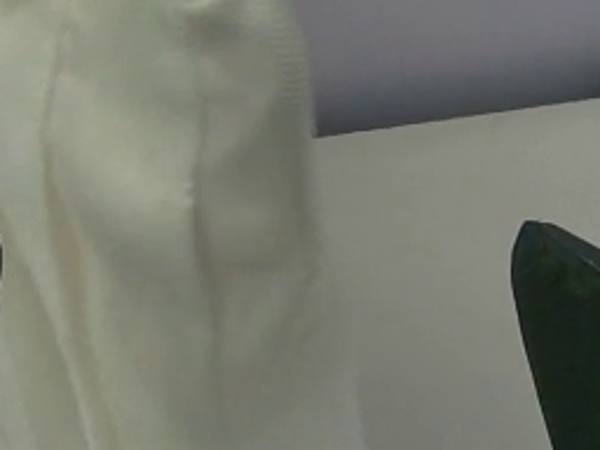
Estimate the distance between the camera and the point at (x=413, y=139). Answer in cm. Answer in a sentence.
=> In camera coordinates, the point at (x=413, y=139) has a depth of 66.3 cm.
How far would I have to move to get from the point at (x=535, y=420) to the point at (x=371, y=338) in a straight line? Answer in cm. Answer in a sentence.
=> The 3D distance between the point at (x=535, y=420) and the point at (x=371, y=338) comes to 10.3 cm.
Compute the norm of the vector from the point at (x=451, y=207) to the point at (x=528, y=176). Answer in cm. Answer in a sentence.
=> The 3D distance between the point at (x=451, y=207) and the point at (x=528, y=176) comes to 6.1 cm.
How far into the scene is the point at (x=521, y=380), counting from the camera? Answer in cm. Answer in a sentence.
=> Seen from the camera, the point at (x=521, y=380) lies at a depth of 54.4 cm.
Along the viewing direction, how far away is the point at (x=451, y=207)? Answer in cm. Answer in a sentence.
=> The distance between the lens and the point at (x=451, y=207) is 62.4 cm.
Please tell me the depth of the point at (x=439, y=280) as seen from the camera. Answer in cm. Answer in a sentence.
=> Seen from the camera, the point at (x=439, y=280) lies at a depth of 58.8 cm.
